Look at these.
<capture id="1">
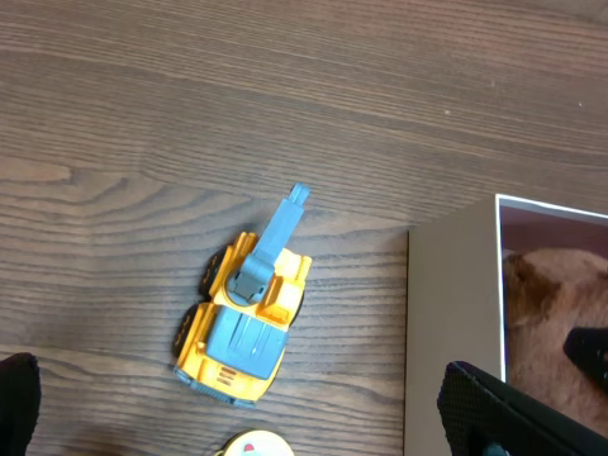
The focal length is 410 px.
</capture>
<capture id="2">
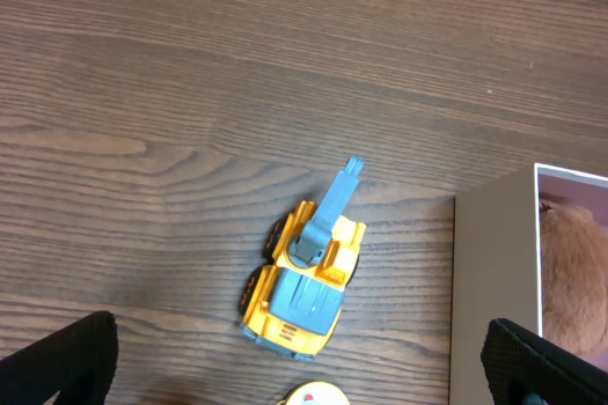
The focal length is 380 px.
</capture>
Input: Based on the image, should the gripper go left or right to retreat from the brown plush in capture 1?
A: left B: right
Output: A
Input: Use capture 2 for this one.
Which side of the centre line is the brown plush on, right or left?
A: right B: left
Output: A
